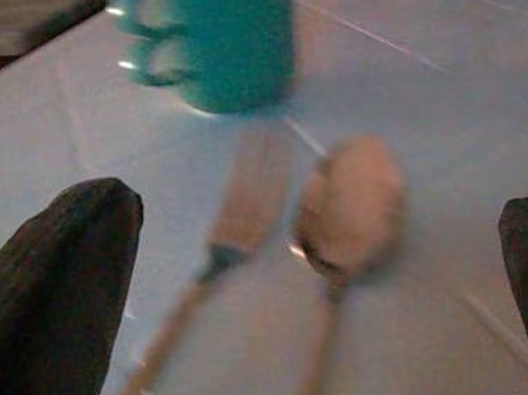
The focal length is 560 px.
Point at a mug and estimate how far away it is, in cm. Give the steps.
Location: (248, 41)
Edge pixels: (118, 18), (291, 12)
Size in pixels = √((291 - 118)² + (18 - 12)²) = 173 px
True size ≈ 8.6 cm
Depth = focal length × true size / size in pixels = 560 × 8.6 / 173 = 27.8 cm
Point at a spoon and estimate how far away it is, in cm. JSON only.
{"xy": [351, 209], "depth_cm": 19.8}
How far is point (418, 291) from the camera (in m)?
0.181
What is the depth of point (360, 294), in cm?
18.3
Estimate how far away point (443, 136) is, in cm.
26.1
